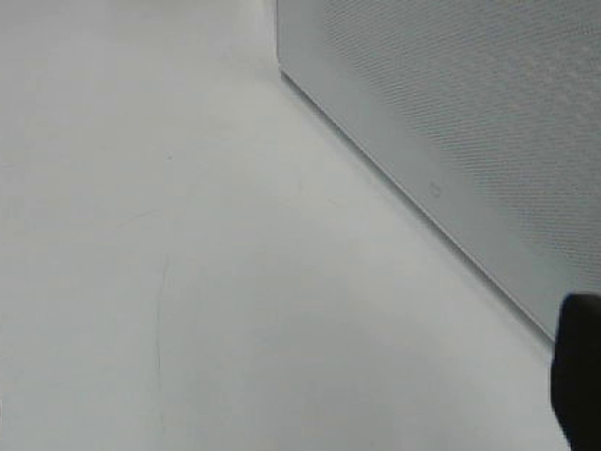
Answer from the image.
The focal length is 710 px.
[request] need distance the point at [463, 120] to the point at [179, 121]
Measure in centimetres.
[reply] It's about 22.3 cm.
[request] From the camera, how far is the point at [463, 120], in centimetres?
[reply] Maybe 38.1 cm.
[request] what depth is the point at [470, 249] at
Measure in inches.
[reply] It's about 17.0 in away.
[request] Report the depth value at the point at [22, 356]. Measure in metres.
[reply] It's about 0.396 m away.
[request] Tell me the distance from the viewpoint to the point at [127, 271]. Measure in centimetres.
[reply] Close to 43.2 cm.
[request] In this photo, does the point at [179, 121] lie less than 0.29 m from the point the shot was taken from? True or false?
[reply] false
